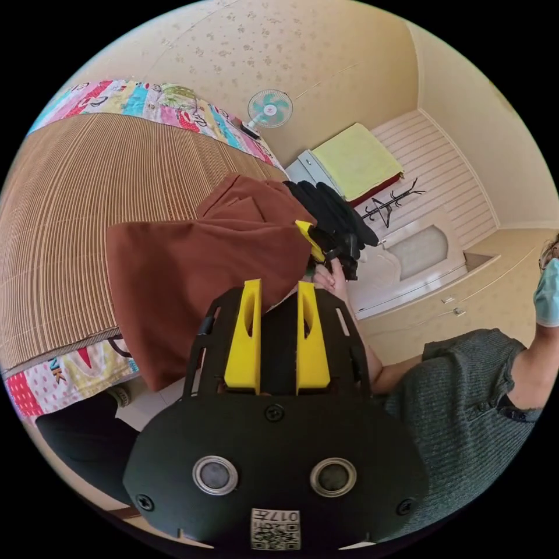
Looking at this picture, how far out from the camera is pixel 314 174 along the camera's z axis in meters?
1.77

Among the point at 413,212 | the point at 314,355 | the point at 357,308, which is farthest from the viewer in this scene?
the point at 357,308

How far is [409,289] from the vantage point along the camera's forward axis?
190.4 cm

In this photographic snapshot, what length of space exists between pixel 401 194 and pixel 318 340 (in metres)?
2.40

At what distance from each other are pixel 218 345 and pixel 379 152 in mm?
2401

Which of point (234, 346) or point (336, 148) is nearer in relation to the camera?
point (234, 346)

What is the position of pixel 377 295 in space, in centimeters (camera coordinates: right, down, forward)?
(138.0, 15.4, 214.8)

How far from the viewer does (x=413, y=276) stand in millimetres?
1835

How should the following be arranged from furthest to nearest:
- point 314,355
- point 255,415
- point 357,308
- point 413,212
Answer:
point 357,308 → point 413,212 → point 314,355 → point 255,415

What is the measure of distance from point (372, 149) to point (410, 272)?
1.67 m

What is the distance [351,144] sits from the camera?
1.49 meters

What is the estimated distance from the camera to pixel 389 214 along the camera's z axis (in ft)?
5.67

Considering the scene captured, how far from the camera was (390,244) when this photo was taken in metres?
1.86

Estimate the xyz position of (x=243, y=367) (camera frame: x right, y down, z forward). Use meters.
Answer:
(-0.017, 0.036, 0.066)

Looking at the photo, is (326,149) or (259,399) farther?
(326,149)

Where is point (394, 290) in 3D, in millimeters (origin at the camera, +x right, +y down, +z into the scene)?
(1590, 84, 2014)

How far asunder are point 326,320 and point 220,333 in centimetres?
5.8

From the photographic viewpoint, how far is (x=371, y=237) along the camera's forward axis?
1.723 ft

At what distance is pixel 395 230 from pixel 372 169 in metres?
0.82

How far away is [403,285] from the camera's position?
6.349ft

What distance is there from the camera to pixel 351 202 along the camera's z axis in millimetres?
1797

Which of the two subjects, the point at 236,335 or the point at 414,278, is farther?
the point at 414,278

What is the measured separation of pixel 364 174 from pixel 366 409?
2.25 m
